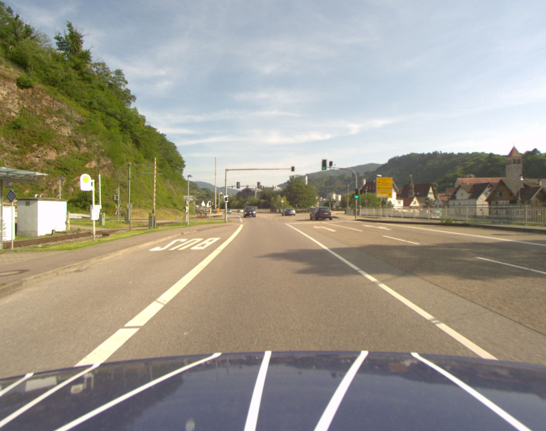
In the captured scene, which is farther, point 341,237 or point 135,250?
point 341,237

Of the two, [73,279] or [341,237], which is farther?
[341,237]

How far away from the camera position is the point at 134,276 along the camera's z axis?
7460mm

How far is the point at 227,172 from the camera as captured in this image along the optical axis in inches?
1241

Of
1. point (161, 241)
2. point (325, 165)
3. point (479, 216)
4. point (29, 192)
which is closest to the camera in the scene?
point (161, 241)

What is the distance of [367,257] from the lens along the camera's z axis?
351 inches

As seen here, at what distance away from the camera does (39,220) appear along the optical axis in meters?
21.2

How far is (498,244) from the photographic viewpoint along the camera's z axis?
10826mm

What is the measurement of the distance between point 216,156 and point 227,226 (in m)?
30.6

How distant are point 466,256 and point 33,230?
88.0 ft

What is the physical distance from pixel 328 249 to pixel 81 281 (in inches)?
301

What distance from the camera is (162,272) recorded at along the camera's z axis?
25.4 ft

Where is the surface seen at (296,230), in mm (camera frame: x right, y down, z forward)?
(1543, 989, 18835)

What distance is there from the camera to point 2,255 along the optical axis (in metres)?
10.3

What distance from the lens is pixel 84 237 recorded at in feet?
66.8

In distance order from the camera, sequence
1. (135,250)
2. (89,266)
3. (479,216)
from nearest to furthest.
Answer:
(89,266) < (135,250) < (479,216)

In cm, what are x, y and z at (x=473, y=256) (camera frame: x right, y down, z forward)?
(599, 122, 865)

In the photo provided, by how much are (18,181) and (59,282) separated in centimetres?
581

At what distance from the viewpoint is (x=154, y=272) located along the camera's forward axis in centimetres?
782

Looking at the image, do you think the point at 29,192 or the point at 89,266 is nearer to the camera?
the point at 89,266

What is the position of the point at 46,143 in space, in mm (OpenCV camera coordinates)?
(-37373, -11886, 46124)

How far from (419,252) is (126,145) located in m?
73.7

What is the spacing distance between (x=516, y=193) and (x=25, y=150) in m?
107
